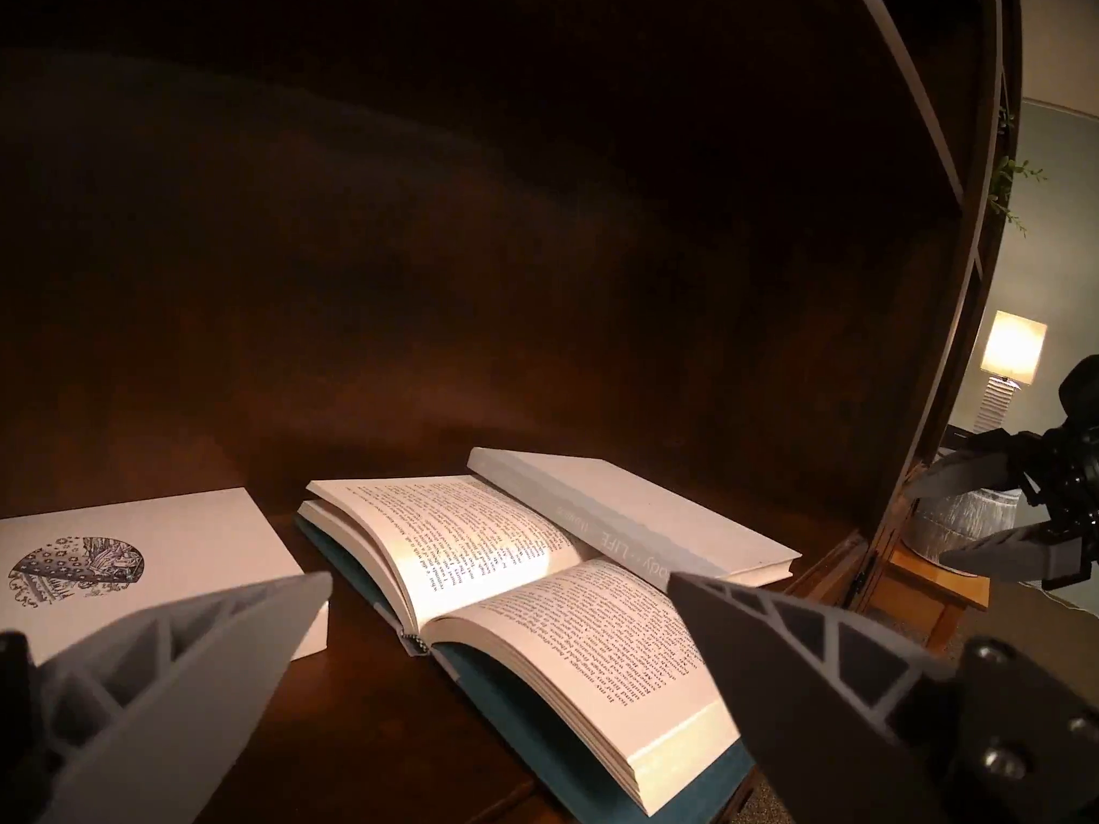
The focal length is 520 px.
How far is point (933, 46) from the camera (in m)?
0.457
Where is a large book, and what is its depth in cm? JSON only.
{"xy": [467, 564], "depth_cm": 33.0}
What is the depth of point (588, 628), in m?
0.263
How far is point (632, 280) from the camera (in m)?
0.586
